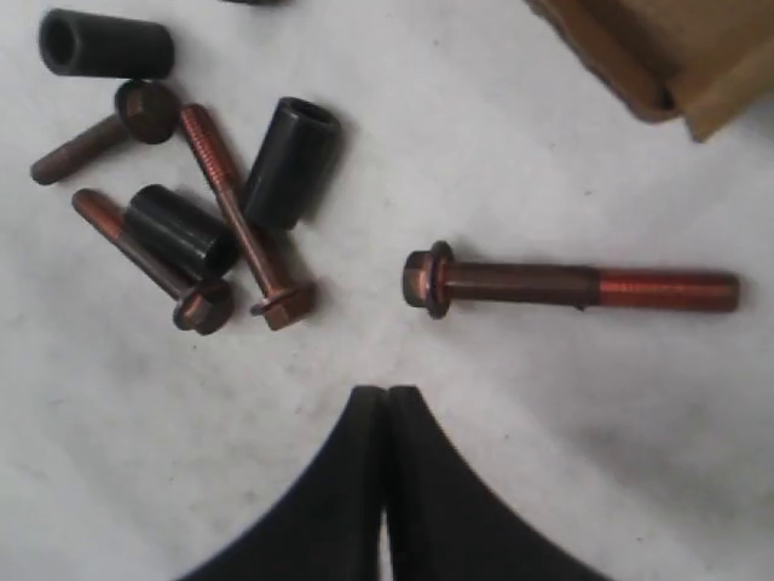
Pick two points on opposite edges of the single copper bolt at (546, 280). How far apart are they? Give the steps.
Real span ≈ 7.7 cm
Edges: (402, 280), (739, 280)
Span in pixels = 739 - 402 = 337 px
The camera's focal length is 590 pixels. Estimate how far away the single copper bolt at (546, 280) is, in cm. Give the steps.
Depth = focal length × real span / span in pixels = 590 × 7.7 / 337 = 13.5 cm
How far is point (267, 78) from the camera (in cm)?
17.9
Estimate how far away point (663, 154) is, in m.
0.13
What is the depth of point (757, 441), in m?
0.14
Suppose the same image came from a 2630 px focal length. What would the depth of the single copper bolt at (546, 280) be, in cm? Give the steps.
Depth = focal length × real span / span in pixels = 2630 × 7.7 / 337 = 60.1 cm
